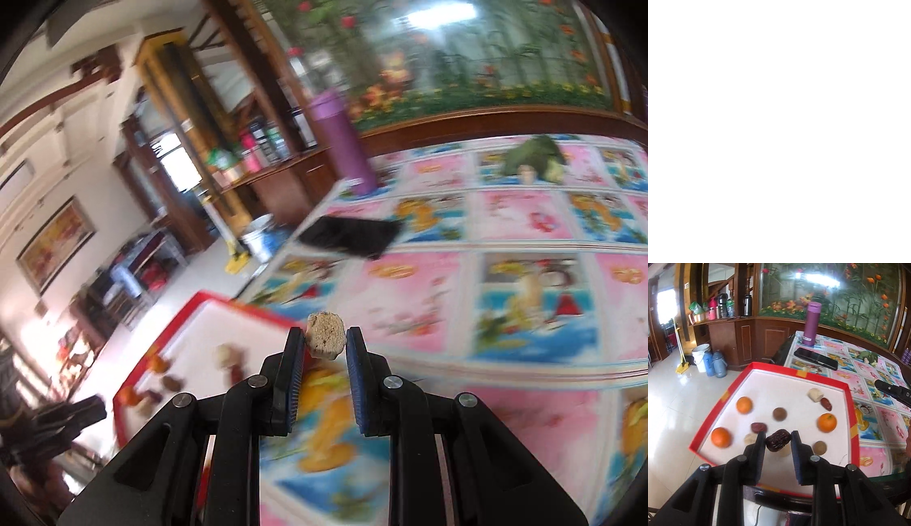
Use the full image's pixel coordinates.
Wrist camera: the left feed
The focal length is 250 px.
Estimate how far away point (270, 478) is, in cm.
14.4
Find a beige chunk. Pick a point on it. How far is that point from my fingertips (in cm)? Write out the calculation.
Where the fingertips would meet: at (324, 338), depth ≈ 12.9 cm
Beige chunk: at (326, 336), depth ≈ 12.2 cm
Ahead = object depth - fingertip depth = 12.2 - 12.9 = -0.7 cm
Right of the fingertips ≈ 0.1 cm
Down from the fingertips ≈ -0.3 cm
Total distance = √(ahead² + right² + down²) = √((-0.7)² + 0.1² + (-0.3)²) = 0.8 cm
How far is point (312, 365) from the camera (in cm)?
22.7
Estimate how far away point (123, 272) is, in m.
2.635
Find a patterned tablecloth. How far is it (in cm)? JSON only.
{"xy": [526, 251], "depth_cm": 19.9}
